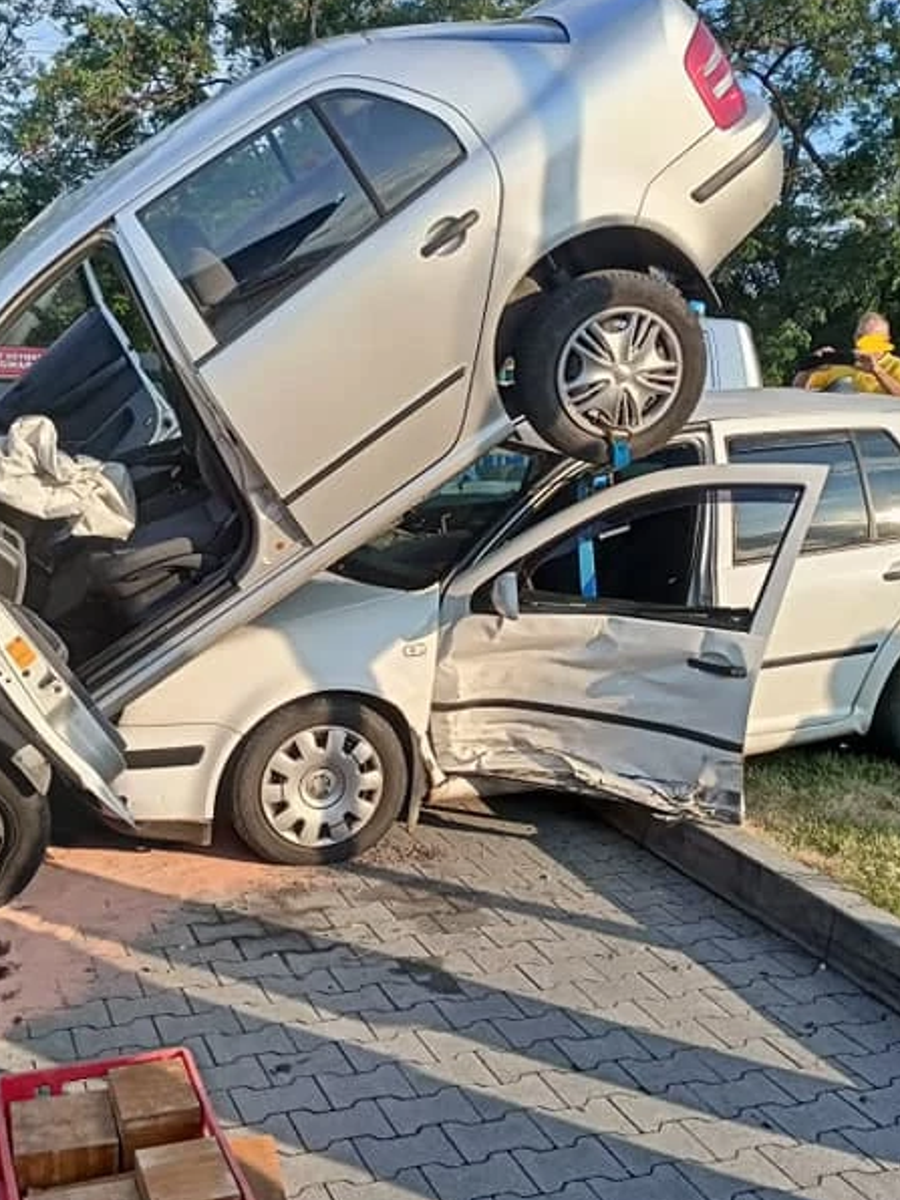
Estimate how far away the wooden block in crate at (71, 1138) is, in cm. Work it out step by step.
Edges: (10, 1140), (120, 1140)
Physical size ≈ 22.8 cm
Size in the image = 120 - 10 = 110 px
Focal length ≈ 1380 px
Distance = focal length × physical size / size in the image = 1380 × 22.8 / 110 = 286.0 cm
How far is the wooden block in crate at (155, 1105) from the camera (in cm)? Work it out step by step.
Edges: (135, 1061), (170, 1143)
Physical size ≈ 19.3 cm
Size in the image = √((170 - 135)² + (1143 - 1061)²) = 89 px
Distance = focal length × physical size / size in the image = 1380 × 19.3 / 89 = 299.3 cm
